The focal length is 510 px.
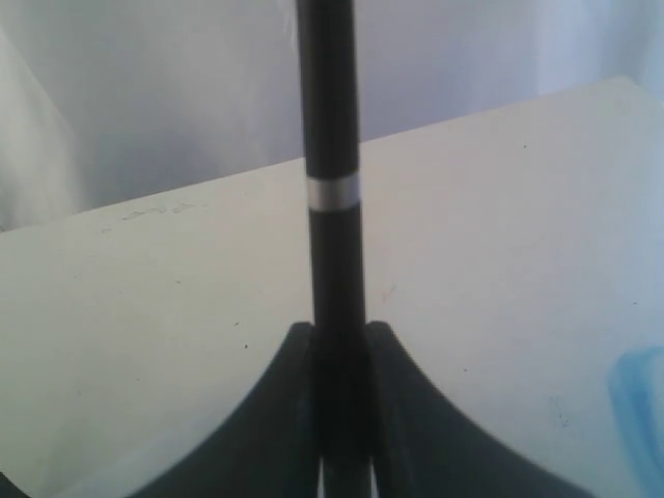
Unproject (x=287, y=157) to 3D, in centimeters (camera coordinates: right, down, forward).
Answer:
(-5.1, -8.2, 60.4)

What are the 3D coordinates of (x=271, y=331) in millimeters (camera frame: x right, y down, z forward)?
(-42, 73, 356)

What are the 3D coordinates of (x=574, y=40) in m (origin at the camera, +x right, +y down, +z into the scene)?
(0.258, -0.197, 0.547)

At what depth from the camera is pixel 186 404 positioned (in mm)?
329

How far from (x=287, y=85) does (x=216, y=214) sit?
0.558 feet

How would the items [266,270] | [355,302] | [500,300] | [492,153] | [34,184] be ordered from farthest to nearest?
[34,184] → [492,153] → [266,270] → [500,300] → [355,302]

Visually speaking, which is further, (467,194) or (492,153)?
(492,153)

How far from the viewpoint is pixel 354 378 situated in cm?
9.8

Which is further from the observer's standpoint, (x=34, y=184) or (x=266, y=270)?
(x=34, y=184)

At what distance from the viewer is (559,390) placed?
28.4 centimetres

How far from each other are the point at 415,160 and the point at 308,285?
0.532ft

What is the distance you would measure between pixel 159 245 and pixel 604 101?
1.371ft

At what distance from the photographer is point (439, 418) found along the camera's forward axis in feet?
0.252

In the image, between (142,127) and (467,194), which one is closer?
(467,194)

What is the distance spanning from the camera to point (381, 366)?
9.4cm

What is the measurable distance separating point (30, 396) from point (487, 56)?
1.697 feet

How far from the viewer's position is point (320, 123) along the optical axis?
0.283 ft

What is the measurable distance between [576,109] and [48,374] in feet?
1.585

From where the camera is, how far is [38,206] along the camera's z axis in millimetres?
619

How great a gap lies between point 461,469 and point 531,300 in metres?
0.289

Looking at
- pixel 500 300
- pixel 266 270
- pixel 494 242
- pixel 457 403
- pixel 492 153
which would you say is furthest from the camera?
pixel 492 153

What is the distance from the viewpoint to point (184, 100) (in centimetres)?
54.3

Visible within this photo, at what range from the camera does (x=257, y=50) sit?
0.519m
